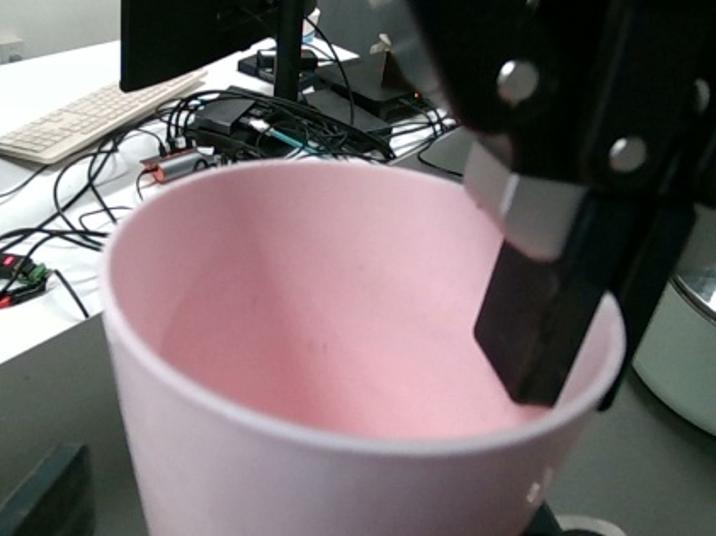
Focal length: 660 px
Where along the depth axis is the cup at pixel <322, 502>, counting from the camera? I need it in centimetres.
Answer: ~8.5 centimetres
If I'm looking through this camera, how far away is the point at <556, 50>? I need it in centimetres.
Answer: ~9.1 centimetres
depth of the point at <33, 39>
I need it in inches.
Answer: ~89.4 inches
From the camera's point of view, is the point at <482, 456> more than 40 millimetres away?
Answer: yes
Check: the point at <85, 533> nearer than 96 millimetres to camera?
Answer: no
